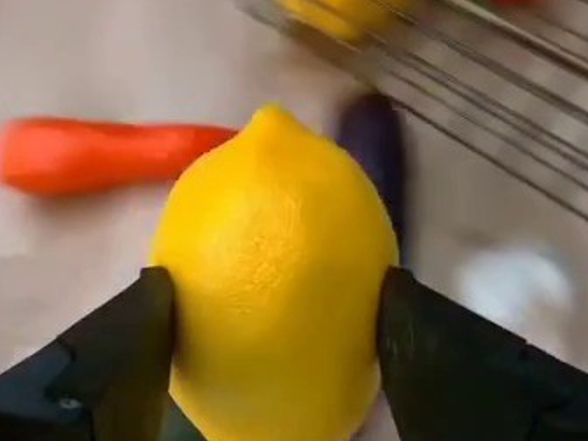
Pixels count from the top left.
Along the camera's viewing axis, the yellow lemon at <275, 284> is 98 mm out.
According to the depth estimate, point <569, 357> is 283 mm from the camera.
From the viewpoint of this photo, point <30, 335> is 291 mm away.
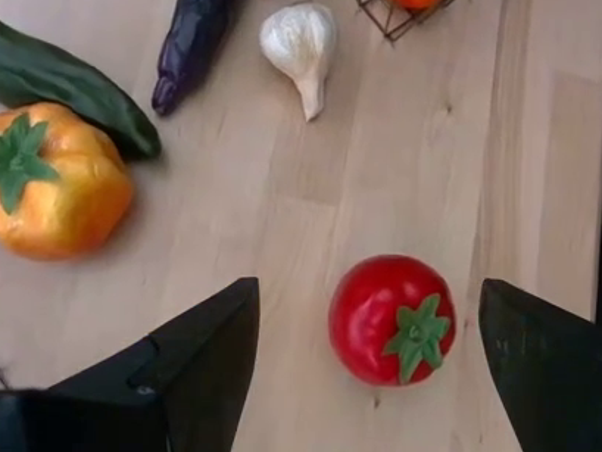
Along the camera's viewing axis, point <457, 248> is 324 mm out.
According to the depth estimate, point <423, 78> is 345 mm from the camera.
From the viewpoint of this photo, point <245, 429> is 282 mm away.
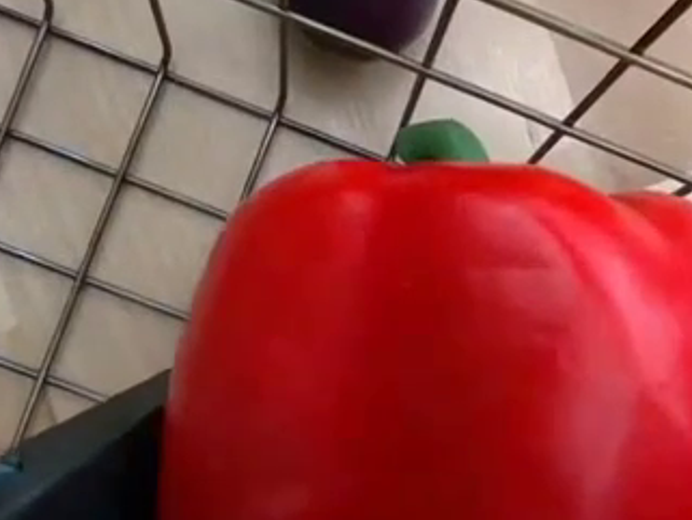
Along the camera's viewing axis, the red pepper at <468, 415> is 60 mm out.
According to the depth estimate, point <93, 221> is 175 mm from the camera.
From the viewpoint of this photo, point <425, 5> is 145 mm away.
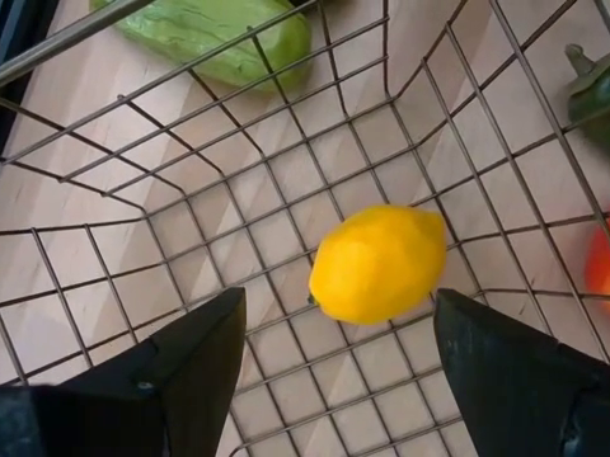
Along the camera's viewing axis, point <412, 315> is 230 mm out.
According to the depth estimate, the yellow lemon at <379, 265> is 182 mm from the camera.
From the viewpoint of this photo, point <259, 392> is 239 mm away.
